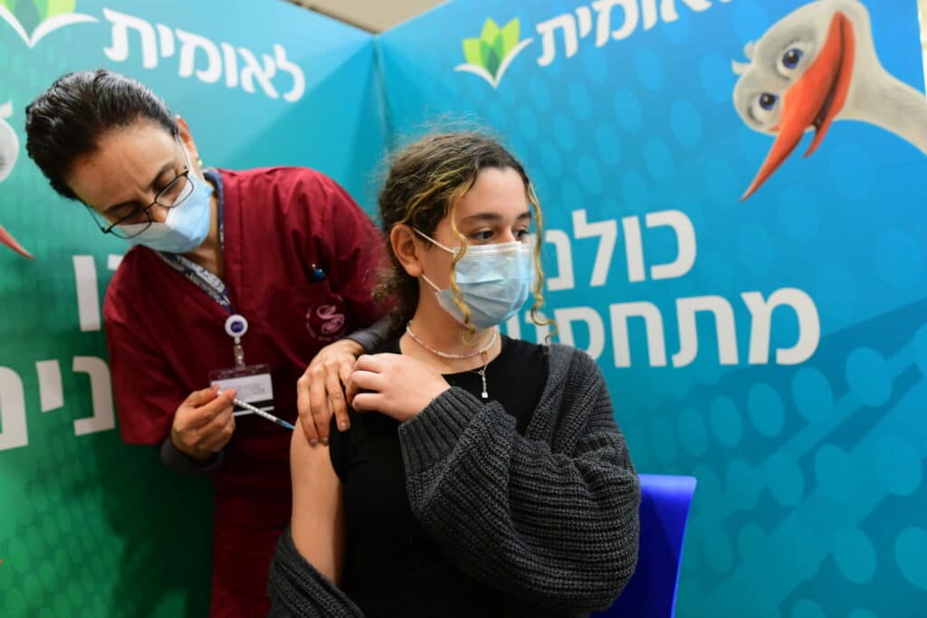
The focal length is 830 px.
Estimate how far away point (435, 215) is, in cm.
104.9
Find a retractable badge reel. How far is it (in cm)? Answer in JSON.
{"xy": [244, 374], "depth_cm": 128.1}
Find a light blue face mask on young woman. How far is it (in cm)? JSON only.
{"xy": [489, 281], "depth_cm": 103.8}
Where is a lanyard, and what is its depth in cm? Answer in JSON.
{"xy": [210, 279], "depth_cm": 130.6}
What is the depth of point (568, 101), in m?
1.554
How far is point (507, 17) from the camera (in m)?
1.609
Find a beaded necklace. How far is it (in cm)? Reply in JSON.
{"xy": [460, 356], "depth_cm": 110.0}
